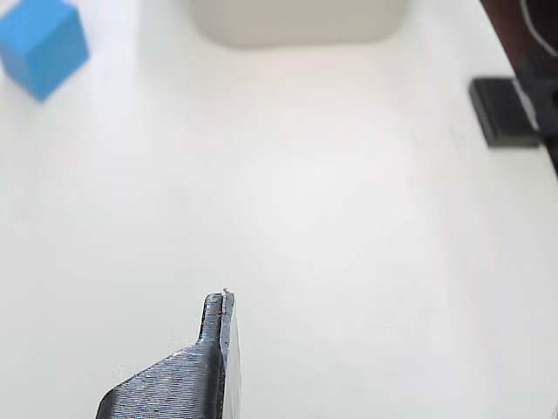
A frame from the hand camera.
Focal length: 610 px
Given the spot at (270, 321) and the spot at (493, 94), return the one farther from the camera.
Looks like the spot at (493, 94).

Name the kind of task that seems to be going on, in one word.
Manipulation

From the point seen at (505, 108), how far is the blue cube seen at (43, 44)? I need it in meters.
Estimated: 0.300 m.

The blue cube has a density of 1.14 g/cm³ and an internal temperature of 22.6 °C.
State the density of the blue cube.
1.14 g/cm³

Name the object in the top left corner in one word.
Cube

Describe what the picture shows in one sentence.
A dark gripper finger points over a white surface with a blue cube at the upper left, part of a pale container at the top and a black object at the right edge.

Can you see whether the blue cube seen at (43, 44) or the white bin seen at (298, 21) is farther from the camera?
That would be the white bin.

